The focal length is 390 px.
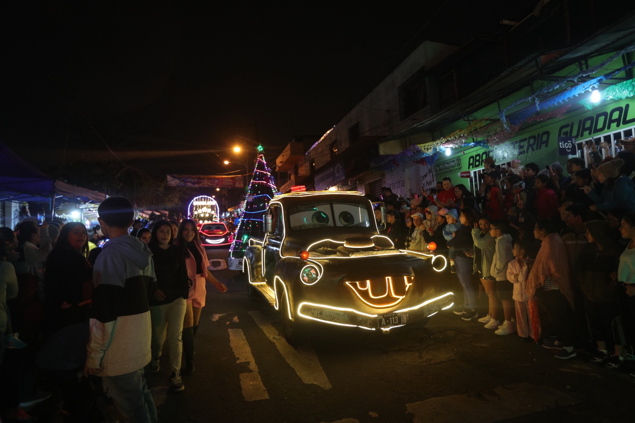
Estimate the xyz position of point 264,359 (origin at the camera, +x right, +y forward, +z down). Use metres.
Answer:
(-0.71, 5.30, 1.99)

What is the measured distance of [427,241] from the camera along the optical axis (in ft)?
29.2

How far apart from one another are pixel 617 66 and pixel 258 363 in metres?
9.17

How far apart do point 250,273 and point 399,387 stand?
17.1ft

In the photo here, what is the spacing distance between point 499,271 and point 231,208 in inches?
2030

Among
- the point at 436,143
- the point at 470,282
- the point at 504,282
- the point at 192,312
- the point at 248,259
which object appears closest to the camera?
the point at 192,312

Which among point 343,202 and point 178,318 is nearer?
point 178,318

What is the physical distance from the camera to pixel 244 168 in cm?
3602

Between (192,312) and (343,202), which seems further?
(343,202)

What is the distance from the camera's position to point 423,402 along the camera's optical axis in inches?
154

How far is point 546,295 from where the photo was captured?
535 cm

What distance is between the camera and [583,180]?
653 cm

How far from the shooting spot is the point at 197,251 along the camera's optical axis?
5.27 metres

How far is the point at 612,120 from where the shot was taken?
27.2ft

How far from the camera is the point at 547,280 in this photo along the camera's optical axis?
17.5 feet

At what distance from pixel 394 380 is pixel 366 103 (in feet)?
62.4

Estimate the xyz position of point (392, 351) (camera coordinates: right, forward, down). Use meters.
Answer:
(1.05, 5.45, 1.94)

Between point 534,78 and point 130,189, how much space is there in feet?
111

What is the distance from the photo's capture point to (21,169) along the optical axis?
32.0 feet

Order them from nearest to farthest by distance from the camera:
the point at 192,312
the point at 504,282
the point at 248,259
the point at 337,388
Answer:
the point at 337,388 < the point at 192,312 < the point at 504,282 < the point at 248,259

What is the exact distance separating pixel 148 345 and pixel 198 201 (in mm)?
41720

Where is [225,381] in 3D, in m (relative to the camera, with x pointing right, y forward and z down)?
(-1.08, 4.62, 1.99)
